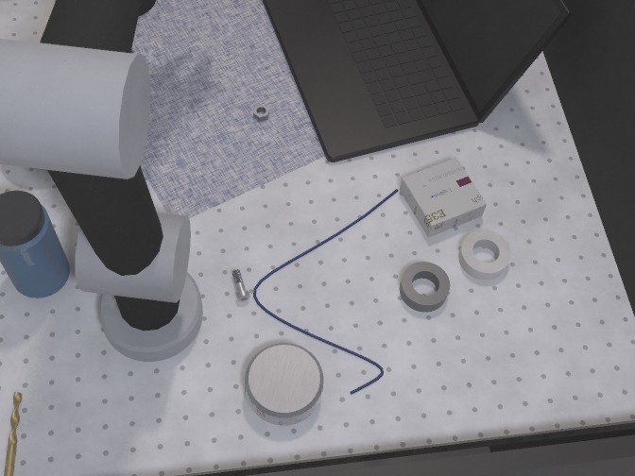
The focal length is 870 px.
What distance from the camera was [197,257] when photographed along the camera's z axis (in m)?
1.040

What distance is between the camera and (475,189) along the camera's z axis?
1.071 metres

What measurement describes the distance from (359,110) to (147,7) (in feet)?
1.128

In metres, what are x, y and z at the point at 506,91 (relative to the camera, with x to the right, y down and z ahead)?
(0.238, -0.185, 1.102)

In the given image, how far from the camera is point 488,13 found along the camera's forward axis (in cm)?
111.9

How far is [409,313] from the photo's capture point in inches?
40.03

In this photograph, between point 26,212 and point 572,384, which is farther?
point 572,384

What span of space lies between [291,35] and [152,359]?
1.649 ft

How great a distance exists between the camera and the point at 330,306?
1.016 meters

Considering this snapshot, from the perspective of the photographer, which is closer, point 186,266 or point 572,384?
point 186,266

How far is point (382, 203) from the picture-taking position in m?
1.087

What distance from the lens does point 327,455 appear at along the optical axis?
36.58 inches

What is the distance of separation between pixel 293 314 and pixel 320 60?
375 millimetres

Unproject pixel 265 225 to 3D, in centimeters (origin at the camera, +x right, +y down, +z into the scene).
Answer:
(-6.4, -1.6, 106.6)

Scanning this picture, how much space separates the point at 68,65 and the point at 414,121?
641 millimetres

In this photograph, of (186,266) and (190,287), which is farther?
(190,287)

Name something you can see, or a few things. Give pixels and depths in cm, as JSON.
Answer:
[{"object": "laptop", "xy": [407, 63], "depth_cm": 118.8}, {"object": "bolt", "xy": [240, 286], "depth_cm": 100.9}]

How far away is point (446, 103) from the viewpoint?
1.156m
